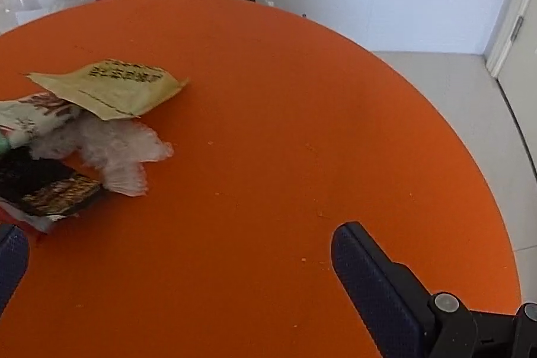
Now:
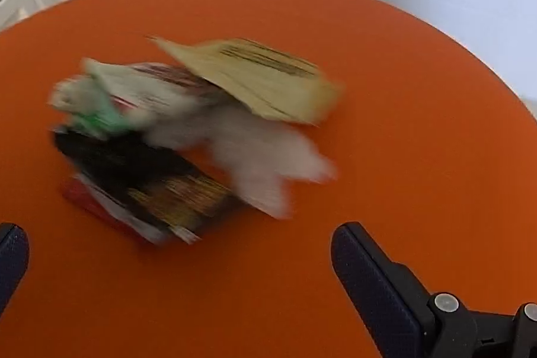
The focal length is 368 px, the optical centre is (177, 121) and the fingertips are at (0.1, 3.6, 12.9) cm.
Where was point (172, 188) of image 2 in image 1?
[57, 189]
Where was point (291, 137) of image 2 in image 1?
[137, 131]
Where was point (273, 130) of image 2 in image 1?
[122, 129]
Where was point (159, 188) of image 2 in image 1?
[47, 191]
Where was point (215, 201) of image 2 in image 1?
[89, 193]
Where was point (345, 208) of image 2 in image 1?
[189, 181]
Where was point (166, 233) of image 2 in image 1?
[52, 223]
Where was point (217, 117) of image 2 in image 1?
[80, 127]
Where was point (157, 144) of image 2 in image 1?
[40, 157]
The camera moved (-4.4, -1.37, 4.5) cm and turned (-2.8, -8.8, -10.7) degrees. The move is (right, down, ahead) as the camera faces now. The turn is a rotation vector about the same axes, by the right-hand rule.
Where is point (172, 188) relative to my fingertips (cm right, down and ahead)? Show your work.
Same point in image 1: (57, 189)
Lens distortion: too large to triangulate
Estimated depth ≈ 16.8 cm
Right of the camera = (x - centre x) × depth / focal length = (172 - 177) × 16.8 / 368 = -0.2 cm
Down from the camera = (y - centre y) × depth / focal length = (188 - 121) × 16.8 / 368 = 3.1 cm
From the fingertips = (right, down, depth) - fingertips = (-0.2, 3.1, 16.8) - (0.1, 3.6, 12.9) = (-0.3, -0.5, 3.9) cm
Between the fingers? no
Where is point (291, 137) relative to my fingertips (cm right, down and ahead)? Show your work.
Same point in image 1: (137, 131)
Lens distortion: small
Without the rotation = (137, 131) rotated by (2.8, 8.8, 10.7) degrees = (194, 111)
Shift in x = 194 - 291 = -97 px
Pixels from centre = 194 - 177 = 17 px
Depth = (focal length × move right - pixels from centre × move ahead) / shift = (368 × (-4.4) - 17 × 4.5) / (-97) = (-1619.2 - 76.5) / (-97) = -1695.7 / (-97) = 17.5 cm
Right of the camera ≈ 5.7 cm
Down from the camera ≈ 0.8 cm
From the fingertips = (right, down, depth) - fingertips = (5.7, 0.8, 17.5) - (0.1, 3.6, 12.9) = (5.6, -2.8, 4.6) cm
Between the fingers? no
